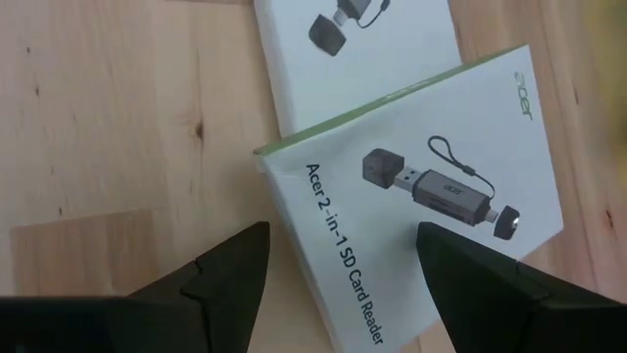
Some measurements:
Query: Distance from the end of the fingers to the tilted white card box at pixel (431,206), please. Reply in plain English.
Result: The distance separating the tilted white card box at pixel (431,206) from the fingertips is 3.1 centimeters.
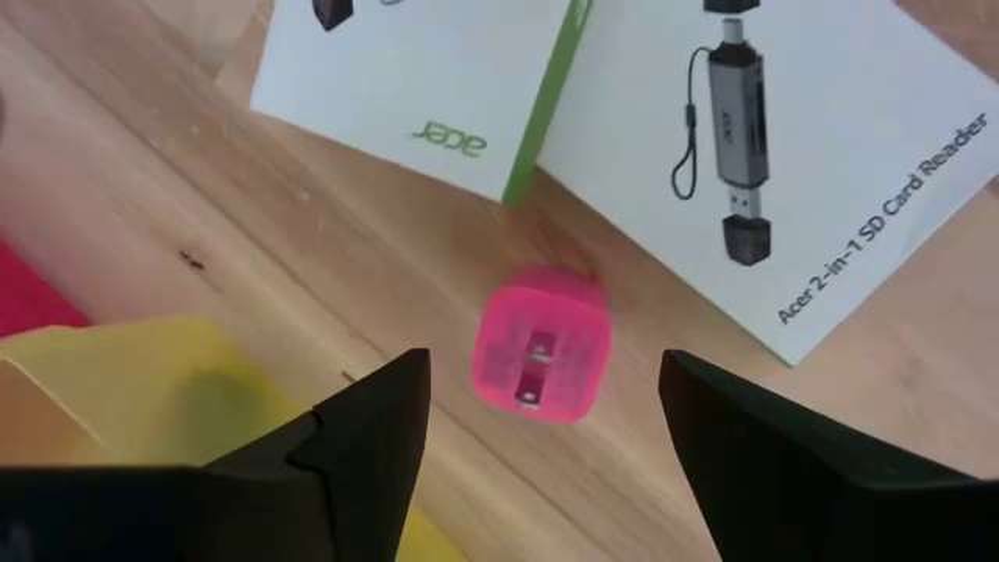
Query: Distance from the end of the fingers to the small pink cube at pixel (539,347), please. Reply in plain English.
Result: The distance separating the small pink cube at pixel (539,347) from the fingertips is 2.1 centimeters.
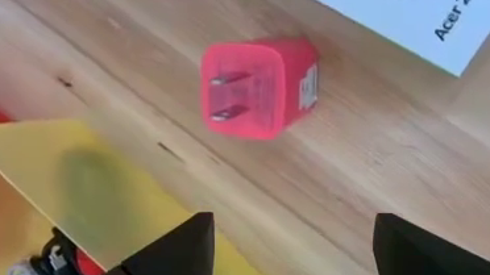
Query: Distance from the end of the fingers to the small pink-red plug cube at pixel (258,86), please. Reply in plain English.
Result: The distance separating the small pink-red plug cube at pixel (258,86) from the fingertips is 6.0 centimeters.
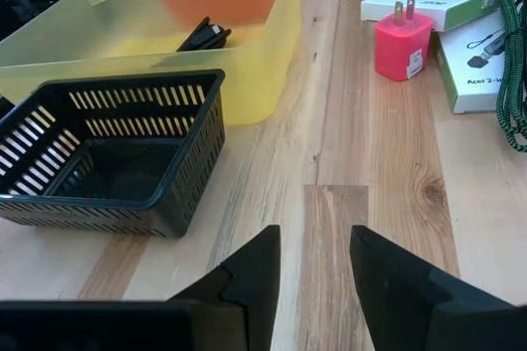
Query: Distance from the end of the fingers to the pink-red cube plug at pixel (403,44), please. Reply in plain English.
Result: The distance separating the pink-red cube plug at pixel (403,44) from the fingertips is 18.8 centimeters.
